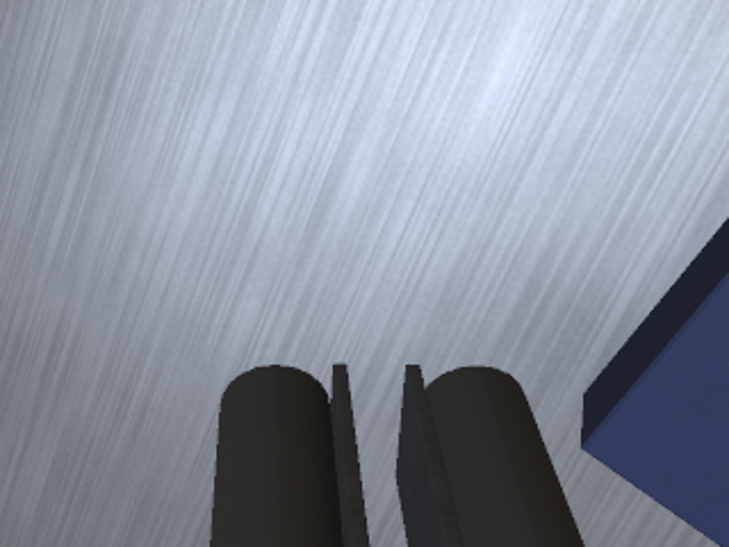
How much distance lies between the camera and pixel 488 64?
0.144m

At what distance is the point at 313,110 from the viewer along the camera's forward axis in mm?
154

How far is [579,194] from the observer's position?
0.147 metres

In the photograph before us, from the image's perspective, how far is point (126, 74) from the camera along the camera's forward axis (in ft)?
0.527

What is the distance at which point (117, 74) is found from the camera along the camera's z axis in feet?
0.529

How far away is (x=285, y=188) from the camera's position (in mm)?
159

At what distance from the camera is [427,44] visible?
0.477 feet

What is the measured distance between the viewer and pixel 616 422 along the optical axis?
13.6cm
